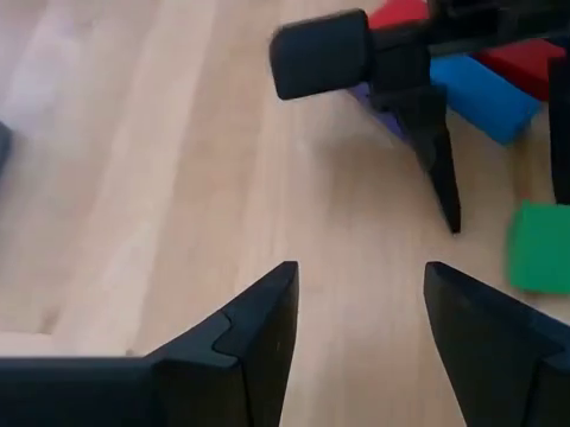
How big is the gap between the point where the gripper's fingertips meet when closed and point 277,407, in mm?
39

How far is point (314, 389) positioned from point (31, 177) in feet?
0.70

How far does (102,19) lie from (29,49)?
57mm

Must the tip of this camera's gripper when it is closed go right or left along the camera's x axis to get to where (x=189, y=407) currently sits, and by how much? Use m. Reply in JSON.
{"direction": "left", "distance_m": 0.032}

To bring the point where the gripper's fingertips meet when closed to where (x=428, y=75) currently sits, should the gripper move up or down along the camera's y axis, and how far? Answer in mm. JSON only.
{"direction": "up", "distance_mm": 74}

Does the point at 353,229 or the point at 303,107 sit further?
the point at 303,107

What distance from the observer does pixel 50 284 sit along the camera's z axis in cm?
22.1

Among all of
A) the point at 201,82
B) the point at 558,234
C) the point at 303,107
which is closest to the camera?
the point at 558,234

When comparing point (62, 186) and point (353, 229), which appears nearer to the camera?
point (353, 229)

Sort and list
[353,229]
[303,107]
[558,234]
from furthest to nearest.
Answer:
[303,107]
[353,229]
[558,234]

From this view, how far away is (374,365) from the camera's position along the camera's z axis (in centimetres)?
17.0

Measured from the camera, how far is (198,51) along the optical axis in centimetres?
26.7

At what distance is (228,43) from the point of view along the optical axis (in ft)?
0.87

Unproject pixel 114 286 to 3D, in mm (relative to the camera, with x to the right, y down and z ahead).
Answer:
(-89, 39, 212)

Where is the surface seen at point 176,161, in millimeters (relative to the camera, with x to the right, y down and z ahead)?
(-64, -31, 236)

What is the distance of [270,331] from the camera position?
7.7 centimetres

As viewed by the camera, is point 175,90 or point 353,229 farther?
point 175,90

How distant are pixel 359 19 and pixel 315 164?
0.09 metres

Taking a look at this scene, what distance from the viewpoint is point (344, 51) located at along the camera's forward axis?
14.1cm

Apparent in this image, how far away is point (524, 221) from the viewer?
0.532 ft

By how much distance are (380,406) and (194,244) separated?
0.402ft

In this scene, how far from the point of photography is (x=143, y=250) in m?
0.22

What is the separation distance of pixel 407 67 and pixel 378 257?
0.09 metres

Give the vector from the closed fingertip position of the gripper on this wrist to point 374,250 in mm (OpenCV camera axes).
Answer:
(24, -1, 83)

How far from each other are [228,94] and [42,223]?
13.4cm

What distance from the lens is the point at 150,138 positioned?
0.25m

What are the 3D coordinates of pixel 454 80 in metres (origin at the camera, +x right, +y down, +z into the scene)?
(0.093, -0.074, 0.203)
